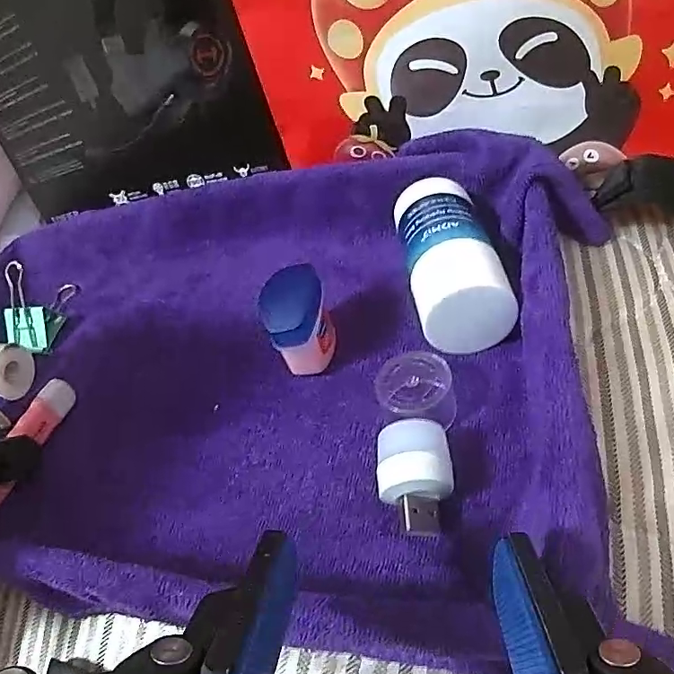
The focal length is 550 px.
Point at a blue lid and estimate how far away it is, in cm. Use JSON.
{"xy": [292, 295], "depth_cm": 19.9}
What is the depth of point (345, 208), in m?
0.26
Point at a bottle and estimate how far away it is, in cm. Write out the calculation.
Position in the image: (466, 303)
Endpoints: (409, 277), (495, 252)
Span in the image = sqrt((495 - 409)^2 + (277 - 252)^2) = 90 px
Actual span: about 3.3 cm
Distance from the camera = focal length * actual span / span in the image = 550 * 3.3 / 90 = 20.2 cm
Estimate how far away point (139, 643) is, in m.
0.17
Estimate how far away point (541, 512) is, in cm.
14.4
